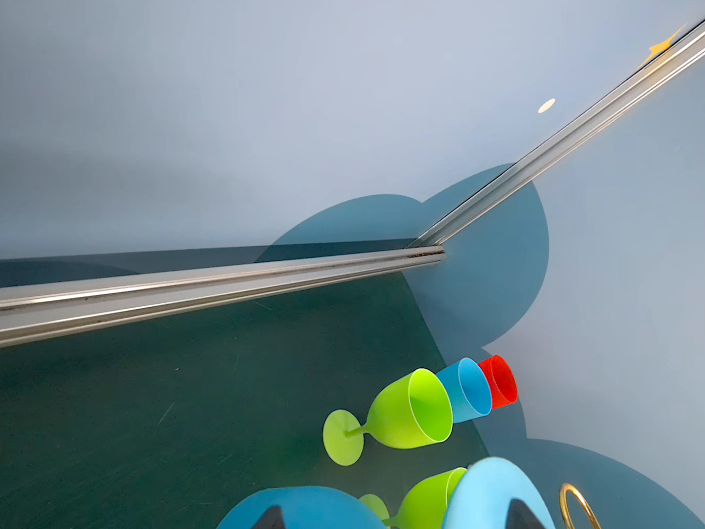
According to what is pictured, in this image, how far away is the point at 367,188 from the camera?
46.8 centimetres

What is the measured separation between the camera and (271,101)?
27.0 centimetres

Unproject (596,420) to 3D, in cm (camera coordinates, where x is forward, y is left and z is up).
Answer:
(61.1, -48.7, -28.7)

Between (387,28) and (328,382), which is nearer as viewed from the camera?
(387,28)

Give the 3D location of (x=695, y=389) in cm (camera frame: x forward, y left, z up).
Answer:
(51.3, -59.2, -19.7)

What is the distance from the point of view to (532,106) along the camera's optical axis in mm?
471

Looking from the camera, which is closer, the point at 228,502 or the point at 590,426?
the point at 228,502

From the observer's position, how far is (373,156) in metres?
0.401

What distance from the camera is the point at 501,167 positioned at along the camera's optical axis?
2.125ft

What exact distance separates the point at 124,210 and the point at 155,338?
0.474 feet

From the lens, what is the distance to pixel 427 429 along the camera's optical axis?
0.403 meters

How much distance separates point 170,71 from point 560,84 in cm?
45.0

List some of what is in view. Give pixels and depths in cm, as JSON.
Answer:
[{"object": "foot disc", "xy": [481, 513], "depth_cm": 10.4}]

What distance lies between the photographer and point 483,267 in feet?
2.423

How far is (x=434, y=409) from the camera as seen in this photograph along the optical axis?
42.1 centimetres

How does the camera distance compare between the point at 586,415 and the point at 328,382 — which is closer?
the point at 328,382

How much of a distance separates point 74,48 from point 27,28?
0.051 feet

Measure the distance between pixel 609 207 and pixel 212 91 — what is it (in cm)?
63.8
